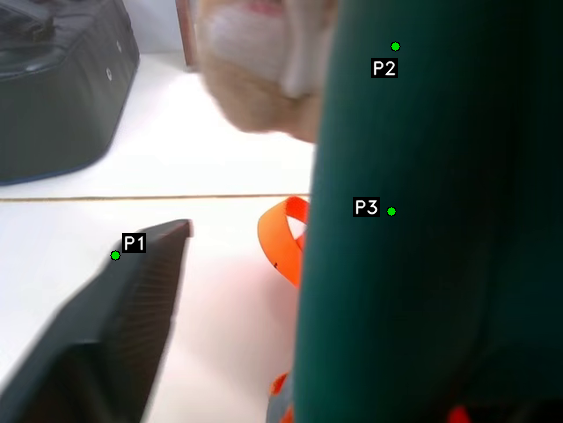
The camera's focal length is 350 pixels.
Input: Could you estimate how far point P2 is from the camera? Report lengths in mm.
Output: 62
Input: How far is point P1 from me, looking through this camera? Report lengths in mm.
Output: 74
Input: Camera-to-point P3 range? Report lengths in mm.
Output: 63
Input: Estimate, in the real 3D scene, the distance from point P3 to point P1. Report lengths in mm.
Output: 57
